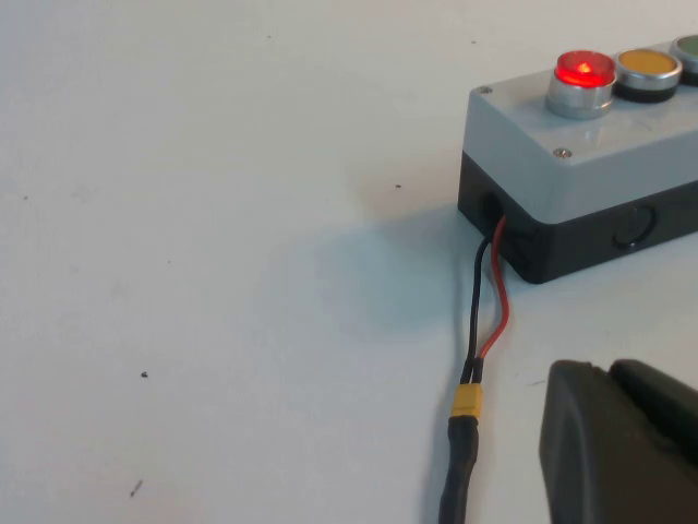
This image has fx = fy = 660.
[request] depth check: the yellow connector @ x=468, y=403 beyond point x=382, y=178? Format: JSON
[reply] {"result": false}
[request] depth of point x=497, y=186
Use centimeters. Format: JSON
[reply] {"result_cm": 30.3}
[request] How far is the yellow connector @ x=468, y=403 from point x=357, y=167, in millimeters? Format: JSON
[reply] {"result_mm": 182}
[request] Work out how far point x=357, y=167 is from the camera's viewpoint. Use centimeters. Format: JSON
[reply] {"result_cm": 38.5}
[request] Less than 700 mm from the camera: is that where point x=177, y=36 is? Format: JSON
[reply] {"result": true}
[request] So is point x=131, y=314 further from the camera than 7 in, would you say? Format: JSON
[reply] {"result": true}
